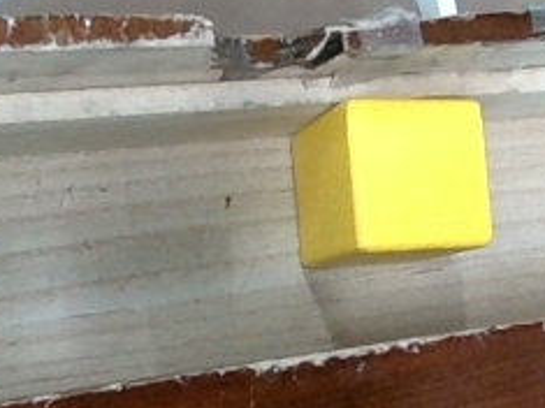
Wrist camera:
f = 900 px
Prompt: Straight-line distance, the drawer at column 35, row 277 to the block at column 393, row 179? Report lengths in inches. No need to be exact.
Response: Close to 5 inches.

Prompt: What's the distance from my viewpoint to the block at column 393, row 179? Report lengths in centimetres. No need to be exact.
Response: 28 centimetres, roughly.

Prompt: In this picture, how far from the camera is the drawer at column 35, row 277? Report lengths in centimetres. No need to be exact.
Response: Around 29 centimetres.

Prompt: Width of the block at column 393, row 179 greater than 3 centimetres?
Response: yes

